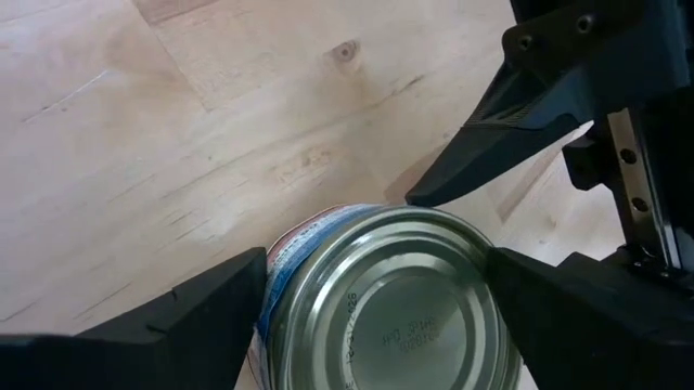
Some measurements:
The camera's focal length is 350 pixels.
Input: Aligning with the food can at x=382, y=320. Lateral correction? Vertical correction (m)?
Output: 0.001 to the left; 0.011 down
